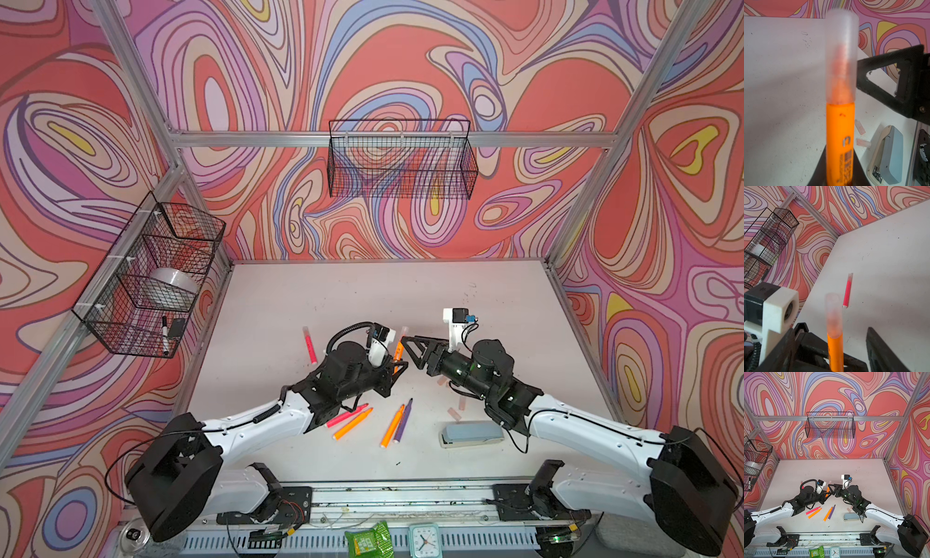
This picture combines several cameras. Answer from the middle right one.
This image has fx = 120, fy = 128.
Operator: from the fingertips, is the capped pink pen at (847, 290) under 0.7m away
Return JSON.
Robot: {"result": true}
